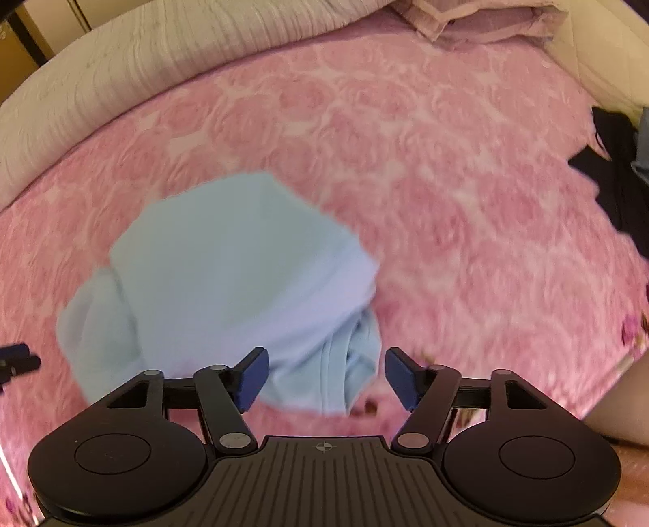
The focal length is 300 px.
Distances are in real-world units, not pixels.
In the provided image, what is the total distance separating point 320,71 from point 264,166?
253mm

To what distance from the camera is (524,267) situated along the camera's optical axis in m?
0.35

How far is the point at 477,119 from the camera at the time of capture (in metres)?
0.44

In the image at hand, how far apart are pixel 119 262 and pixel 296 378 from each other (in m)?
0.20

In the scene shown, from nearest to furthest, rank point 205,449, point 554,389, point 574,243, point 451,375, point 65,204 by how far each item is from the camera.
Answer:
point 205,449, point 451,375, point 554,389, point 574,243, point 65,204

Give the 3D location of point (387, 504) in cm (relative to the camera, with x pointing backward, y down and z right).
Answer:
(-3.9, 3.9, 1.2)

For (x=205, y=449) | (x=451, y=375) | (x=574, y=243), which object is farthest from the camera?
(x=574, y=243)

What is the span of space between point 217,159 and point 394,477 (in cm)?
47.4

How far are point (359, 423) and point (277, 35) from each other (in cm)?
67.3

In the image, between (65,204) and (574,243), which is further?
(65,204)

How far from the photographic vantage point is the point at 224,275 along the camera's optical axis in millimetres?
214

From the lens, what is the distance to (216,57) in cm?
44.7

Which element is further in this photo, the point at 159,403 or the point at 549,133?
the point at 549,133

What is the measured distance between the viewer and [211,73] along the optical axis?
0.48 meters

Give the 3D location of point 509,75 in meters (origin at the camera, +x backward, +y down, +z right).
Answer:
(-0.474, -0.474, 0.449)

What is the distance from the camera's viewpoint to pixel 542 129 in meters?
0.43

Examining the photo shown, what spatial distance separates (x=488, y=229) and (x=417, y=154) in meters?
0.16

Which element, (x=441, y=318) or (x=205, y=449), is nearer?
(x=205, y=449)

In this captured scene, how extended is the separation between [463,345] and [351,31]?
68.4 cm

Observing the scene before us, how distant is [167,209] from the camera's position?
234mm

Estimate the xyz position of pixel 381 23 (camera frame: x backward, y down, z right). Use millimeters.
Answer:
(-525, -625, 156)

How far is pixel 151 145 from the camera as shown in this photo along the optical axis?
44.3cm

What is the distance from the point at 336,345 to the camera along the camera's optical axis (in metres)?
0.28
